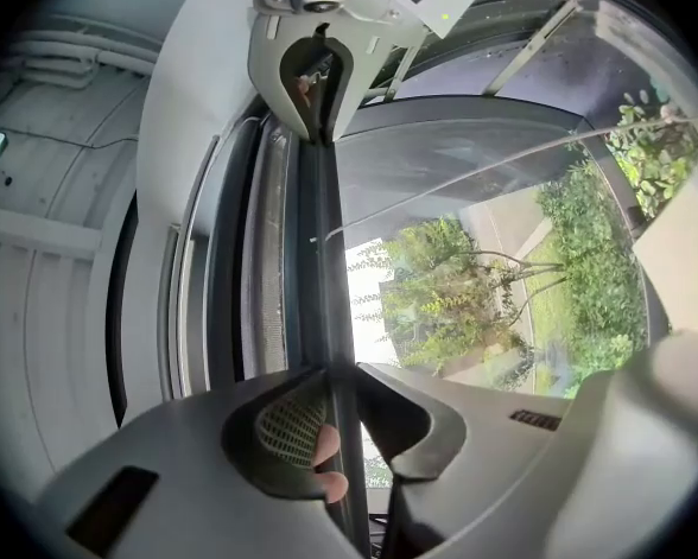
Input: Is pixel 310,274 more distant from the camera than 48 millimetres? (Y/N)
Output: Y
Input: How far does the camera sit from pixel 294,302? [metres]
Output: 0.108 metres or so.
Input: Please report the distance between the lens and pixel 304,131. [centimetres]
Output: I'd say 12.0 centimetres.
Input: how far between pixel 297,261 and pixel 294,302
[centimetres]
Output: Around 2.6 centimetres, point to point.
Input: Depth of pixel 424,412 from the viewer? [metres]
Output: The depth is 0.054 metres.
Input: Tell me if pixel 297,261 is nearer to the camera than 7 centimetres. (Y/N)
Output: N
